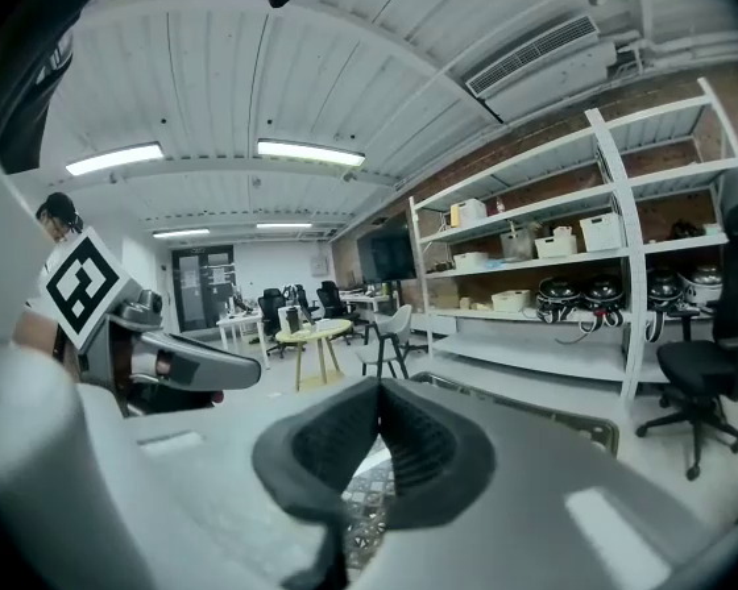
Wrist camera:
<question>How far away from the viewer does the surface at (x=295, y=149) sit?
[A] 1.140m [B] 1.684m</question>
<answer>B</answer>
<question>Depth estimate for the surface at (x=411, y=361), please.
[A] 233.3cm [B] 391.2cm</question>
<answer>A</answer>
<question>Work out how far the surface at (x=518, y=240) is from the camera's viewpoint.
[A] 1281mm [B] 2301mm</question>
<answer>A</answer>
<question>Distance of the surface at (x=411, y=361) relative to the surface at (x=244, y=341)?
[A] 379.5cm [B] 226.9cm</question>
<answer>A</answer>
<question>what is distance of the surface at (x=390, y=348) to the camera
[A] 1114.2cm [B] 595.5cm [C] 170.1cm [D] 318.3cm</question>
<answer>C</answer>
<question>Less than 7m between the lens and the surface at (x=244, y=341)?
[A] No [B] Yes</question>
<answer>B</answer>
